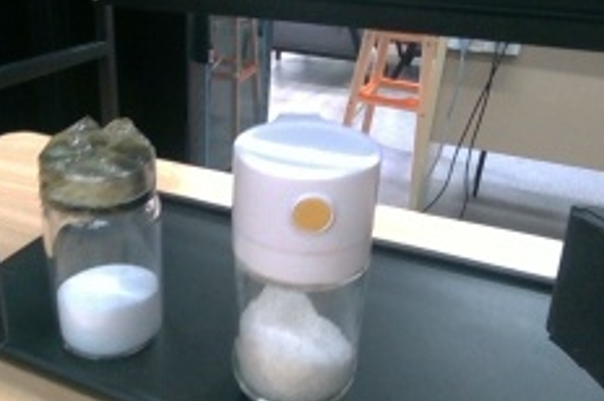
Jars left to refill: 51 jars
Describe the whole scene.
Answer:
Two clear containers holding white contents stand on a dark tray on a light wooden surface. One has a white top with a round yellowish spot, and the other has a wrinkled, greenish-brown covering. Behind them are stools, hanging cables and a pale floor.
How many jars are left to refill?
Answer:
51 jars
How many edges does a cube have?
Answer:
12 edges
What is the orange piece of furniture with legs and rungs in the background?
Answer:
A stool
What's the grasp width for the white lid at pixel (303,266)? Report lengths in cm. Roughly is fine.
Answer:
I'd put it at 5 cm.
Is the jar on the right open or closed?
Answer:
Closed
